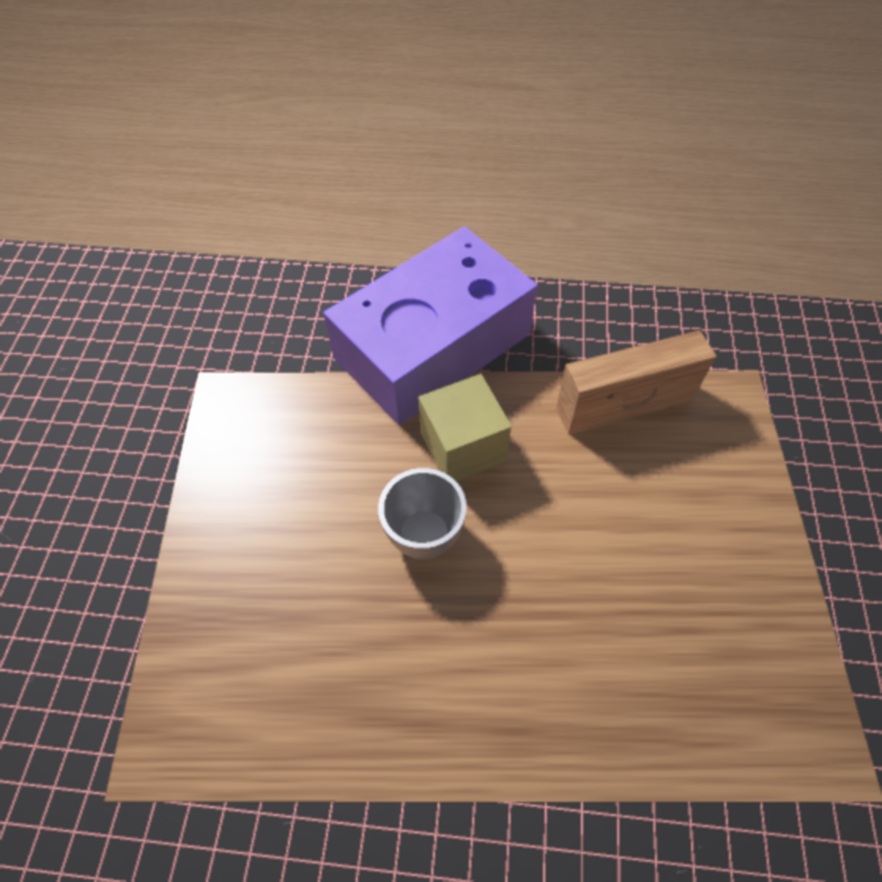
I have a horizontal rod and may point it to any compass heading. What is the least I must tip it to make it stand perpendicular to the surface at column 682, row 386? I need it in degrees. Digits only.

0

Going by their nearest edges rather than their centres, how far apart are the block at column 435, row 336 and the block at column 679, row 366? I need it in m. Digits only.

0.060

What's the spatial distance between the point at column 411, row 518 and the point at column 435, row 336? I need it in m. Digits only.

0.119

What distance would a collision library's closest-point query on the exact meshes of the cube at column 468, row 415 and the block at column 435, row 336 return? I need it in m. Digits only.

0.014

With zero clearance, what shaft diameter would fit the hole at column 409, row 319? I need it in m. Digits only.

0.038

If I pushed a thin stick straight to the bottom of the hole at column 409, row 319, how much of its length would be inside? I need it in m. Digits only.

0.004

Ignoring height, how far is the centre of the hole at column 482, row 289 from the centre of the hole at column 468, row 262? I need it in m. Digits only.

0.027

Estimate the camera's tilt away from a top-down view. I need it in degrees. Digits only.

31

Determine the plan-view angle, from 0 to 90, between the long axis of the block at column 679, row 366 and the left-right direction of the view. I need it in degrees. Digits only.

17

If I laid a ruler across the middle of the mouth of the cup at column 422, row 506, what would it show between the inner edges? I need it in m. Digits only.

0.045

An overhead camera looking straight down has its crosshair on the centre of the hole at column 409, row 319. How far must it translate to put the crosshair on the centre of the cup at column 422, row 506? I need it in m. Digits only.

0.131

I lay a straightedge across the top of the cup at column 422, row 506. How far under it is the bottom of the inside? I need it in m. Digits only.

0.037

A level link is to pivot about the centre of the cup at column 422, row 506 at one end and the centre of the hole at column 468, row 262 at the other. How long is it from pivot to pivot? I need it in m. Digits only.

0.185

